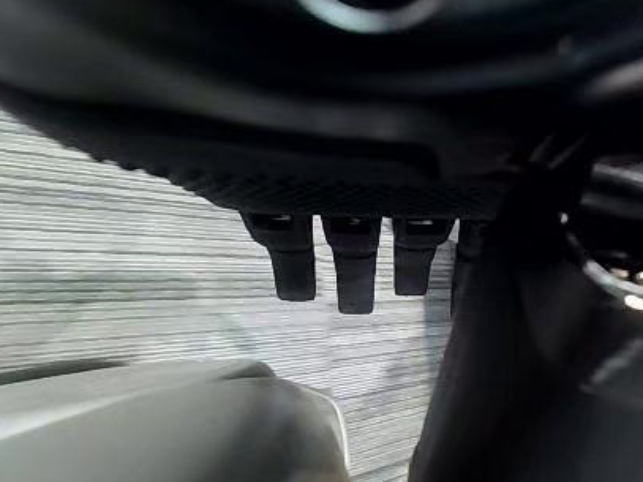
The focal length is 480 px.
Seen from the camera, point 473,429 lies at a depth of 2.3 in.
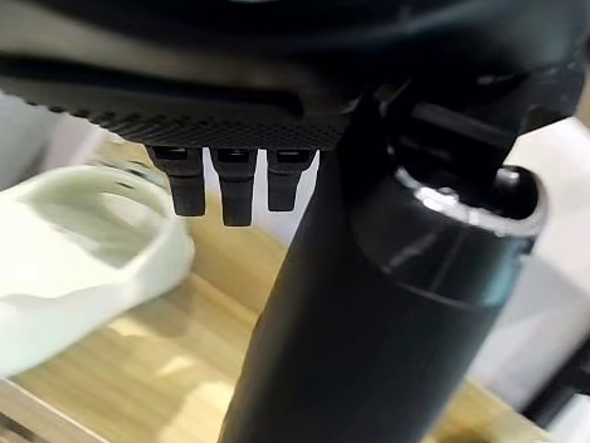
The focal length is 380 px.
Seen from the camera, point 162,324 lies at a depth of 10.6 in.
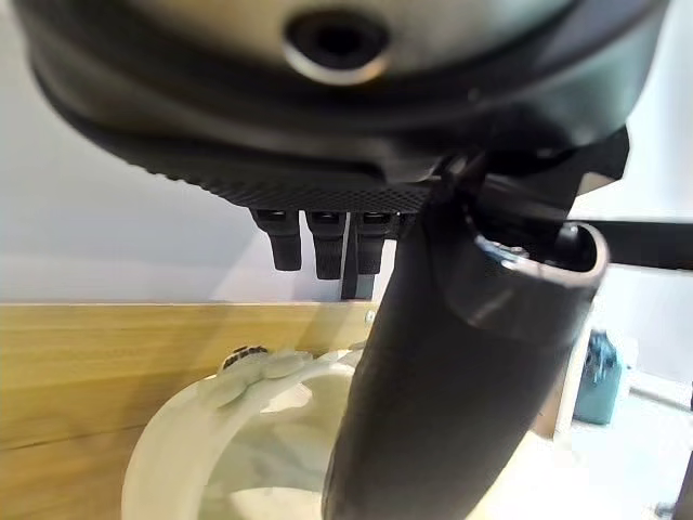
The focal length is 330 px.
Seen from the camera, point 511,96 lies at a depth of 1.9 in.
